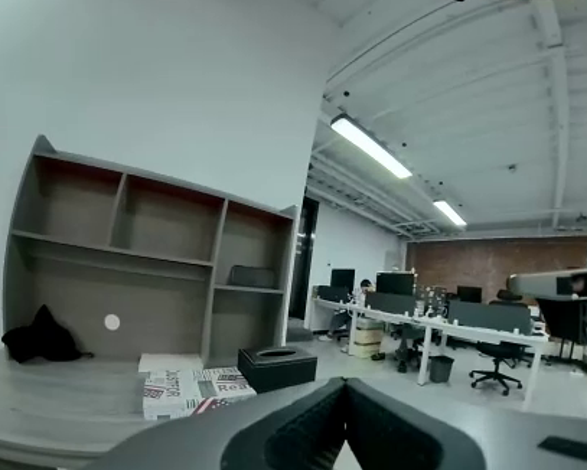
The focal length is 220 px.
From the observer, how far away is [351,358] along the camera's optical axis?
2918 millimetres

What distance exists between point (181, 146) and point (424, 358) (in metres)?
2.803

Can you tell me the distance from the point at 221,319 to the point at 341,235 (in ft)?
13.960

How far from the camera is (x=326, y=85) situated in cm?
204.5

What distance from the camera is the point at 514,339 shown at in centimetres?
113.9

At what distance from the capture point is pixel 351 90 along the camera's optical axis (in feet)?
6.671

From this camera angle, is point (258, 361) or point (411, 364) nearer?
point (258, 361)

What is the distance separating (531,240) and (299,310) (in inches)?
212.27

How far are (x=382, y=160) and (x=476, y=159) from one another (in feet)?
4.929

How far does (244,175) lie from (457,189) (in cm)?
381.9

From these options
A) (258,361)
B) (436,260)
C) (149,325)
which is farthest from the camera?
(436,260)

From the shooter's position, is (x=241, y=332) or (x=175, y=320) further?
(x=241, y=332)

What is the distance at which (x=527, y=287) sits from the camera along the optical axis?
0.486ft

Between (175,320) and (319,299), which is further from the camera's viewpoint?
(319,299)

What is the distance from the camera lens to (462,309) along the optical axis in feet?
5.631

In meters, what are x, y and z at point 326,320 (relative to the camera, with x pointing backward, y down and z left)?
(-4.260, 1.789, -0.654)

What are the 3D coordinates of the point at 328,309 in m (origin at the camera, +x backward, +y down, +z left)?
(-4.310, 1.548, -0.692)

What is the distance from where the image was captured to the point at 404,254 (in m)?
5.773

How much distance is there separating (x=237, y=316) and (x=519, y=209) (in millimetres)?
5153

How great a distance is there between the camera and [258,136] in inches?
36.92

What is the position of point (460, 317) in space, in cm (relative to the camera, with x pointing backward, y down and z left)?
(-171.0, 82.9, -171.1)

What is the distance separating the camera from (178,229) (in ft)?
2.439

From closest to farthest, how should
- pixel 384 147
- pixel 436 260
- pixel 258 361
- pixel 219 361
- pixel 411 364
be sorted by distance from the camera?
1. pixel 258 361
2. pixel 219 361
3. pixel 384 147
4. pixel 411 364
5. pixel 436 260
